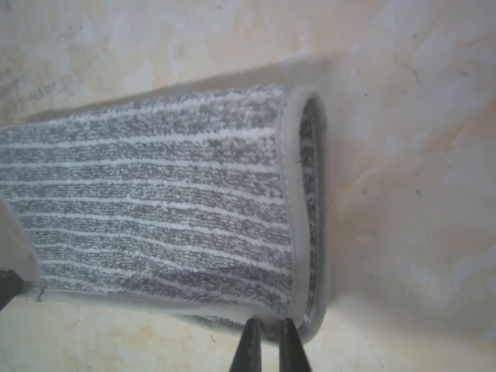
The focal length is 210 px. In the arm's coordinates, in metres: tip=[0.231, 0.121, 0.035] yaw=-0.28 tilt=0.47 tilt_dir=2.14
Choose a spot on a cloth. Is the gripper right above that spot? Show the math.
Cloth: at (165, 195)
Going straight down, the gripper lands at: (294, 288)
Gap right in the image ≈ -0.068 m
Gap up in the image ≈ 0.047 m
Image right, in the arm's axes = (cos(yaw), sin(yaw)) = (cos(-0.28), sin(-0.28)) = (0.961, -0.276)
Image up, in the arm's axes = (-sin(yaw), cos(yaw)) = (0.276, 0.961)
Move = gap right × image right + gap up × image up = -0.068 × (0.961, -0.276) + 0.047 × (0.276, 0.961) = (-0.052, 0.064) m
New position = tip + move = (0.231, 0.121) + (-0.052, 0.064) = (0.179, 0.185) m
Distance to move = √((-0.052)² + 0.064²) = 0.082 m
Lined up (within 0.02 m)? 0.082 ≥ 0.02, so no
